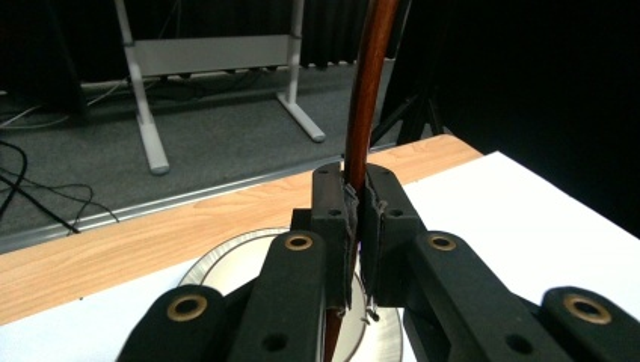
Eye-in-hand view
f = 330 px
**From the camera's viewpoint, is the surface at column 38, row 145 closer in than the spoon handle at column 363, row 113? (Y/N)**
N

**how far is the spoon handle at column 363, row 113 from the surface at column 474, row 272 in real life**
Estimated: 47 millimeters.

**Determine the distance from the surface at column 276, row 343 to the surface at column 375, row 234.**
~41 millimeters

